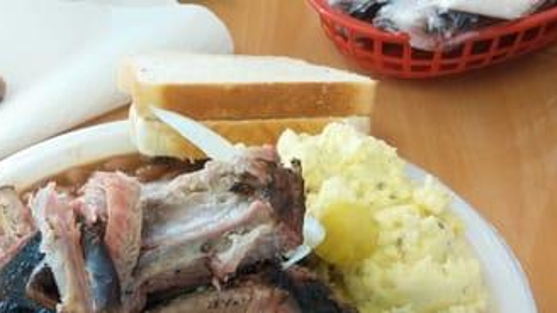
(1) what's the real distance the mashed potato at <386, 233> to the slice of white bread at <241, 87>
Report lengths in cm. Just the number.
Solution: 13.2
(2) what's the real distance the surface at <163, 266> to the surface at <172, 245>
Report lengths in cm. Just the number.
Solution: 0.8
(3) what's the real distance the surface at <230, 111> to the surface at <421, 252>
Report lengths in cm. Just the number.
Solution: 14.6
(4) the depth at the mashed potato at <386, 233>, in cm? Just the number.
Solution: 49.1
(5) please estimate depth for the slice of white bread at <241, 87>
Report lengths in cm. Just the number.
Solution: 58.4
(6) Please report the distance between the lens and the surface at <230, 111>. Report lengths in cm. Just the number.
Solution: 59.2
